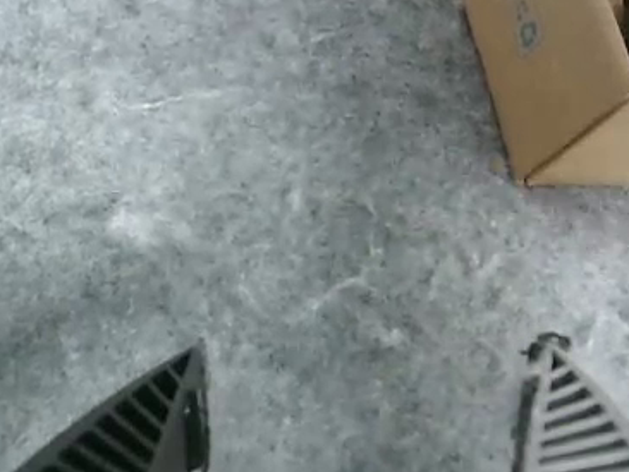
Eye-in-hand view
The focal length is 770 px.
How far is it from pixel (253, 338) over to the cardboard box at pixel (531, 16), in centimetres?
12.9cm
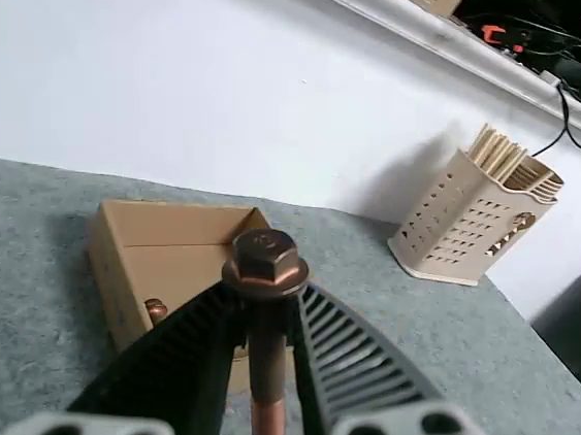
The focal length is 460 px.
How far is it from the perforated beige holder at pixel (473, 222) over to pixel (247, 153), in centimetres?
28.6cm
